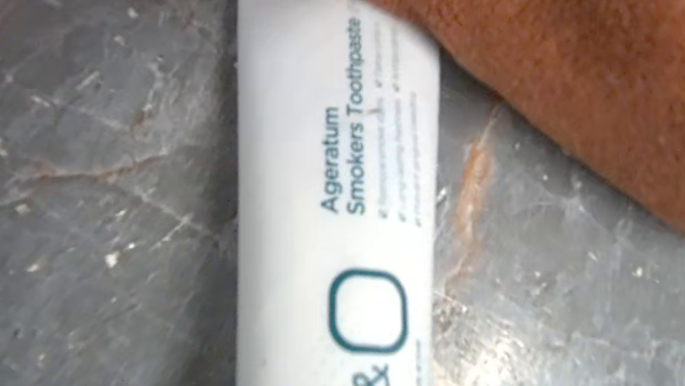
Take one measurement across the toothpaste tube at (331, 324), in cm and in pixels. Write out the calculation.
Physical size ≈ 2.9 cm
Edges: (238, 323), (431, 326)
Size in the image = √((431 − 238)² + (326 − 323)²) = 193 px
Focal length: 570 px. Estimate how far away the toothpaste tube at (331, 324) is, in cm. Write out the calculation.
Distance from the camera = focal length × physical size / size in the image = 570 × 2.9 / 193 = 8.6 cm
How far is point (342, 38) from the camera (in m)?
0.10
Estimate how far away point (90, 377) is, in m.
0.10
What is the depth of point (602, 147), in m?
0.12
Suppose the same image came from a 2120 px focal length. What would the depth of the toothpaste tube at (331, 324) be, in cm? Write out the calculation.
Distance from the camera = focal length × physical size / size in the image = 2120 × 2.9 / 193 = 31.9 cm
